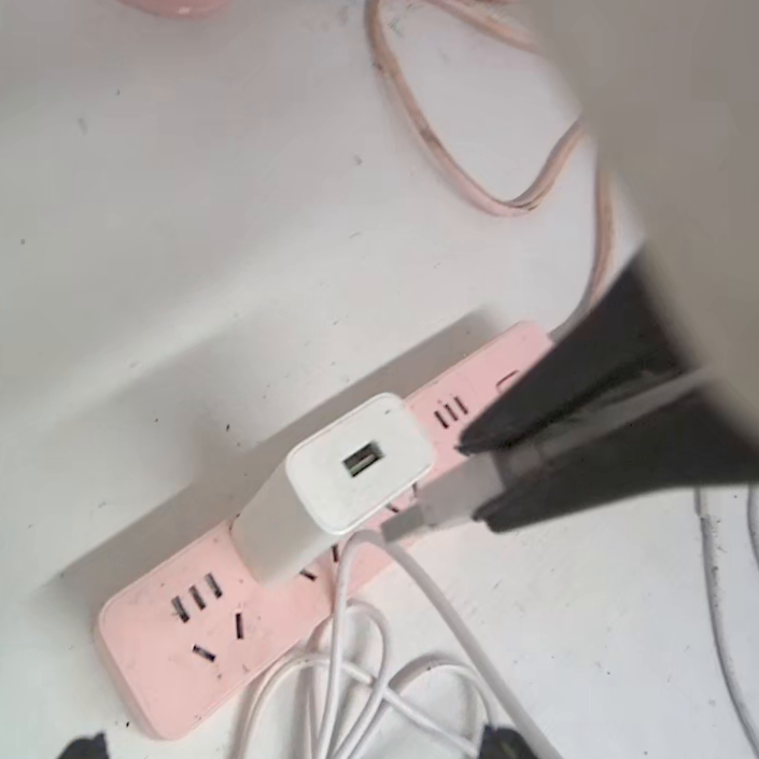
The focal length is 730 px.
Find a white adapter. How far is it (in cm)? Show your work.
Pixel: (366, 455)
Edge pixels: (238, 551), (417, 420)
Size in pixels = √((417 - 238)² + (551 - 420)²) = 222 px
Real size ≈ 6.9 cm
Distance = focal length · real size / size in pixels = 730 · 6.9 / 222 = 22.7 cm
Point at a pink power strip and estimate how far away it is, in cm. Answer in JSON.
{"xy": [195, 626], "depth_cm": 22.5}
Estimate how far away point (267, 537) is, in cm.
21.6
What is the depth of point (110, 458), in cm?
26.8
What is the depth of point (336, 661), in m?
0.240
